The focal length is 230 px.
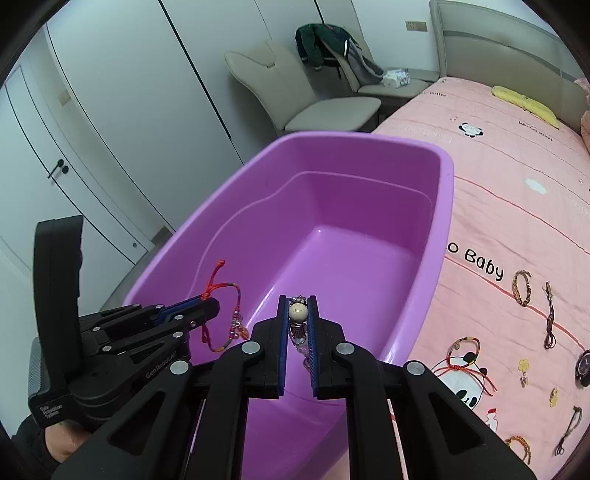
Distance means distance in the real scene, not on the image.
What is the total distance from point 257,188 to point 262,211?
3.5 cm

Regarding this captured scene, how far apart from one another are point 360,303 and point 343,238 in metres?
0.13

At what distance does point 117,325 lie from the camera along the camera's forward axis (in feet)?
0.42

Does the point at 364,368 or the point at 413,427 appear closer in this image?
the point at 413,427

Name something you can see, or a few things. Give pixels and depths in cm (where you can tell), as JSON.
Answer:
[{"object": "beaded bracelet", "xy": [298, 313]}, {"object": "purple plastic bin", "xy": [441, 192], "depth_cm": 16.3}, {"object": "watch", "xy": [583, 364]}, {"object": "red cord bracelet", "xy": [221, 290]}, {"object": "pink bedspread", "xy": [516, 222]}]

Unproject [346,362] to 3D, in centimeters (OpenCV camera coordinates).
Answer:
(1.7, 3.9, 7.2)

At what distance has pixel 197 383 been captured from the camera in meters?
0.06

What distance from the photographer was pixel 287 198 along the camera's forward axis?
13.96 inches

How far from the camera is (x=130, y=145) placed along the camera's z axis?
699mm

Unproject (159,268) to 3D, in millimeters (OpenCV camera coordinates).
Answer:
(-154, 18, 221)

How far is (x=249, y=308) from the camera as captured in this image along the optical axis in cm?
35.0

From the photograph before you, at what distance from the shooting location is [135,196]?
1240mm

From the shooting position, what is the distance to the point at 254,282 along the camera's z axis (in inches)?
13.73

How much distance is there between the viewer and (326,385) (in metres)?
0.07

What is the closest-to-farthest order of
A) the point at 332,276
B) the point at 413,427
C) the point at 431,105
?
the point at 413,427, the point at 332,276, the point at 431,105

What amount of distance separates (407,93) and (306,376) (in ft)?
4.25

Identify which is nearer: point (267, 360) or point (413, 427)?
point (413, 427)

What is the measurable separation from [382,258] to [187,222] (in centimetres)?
29.3
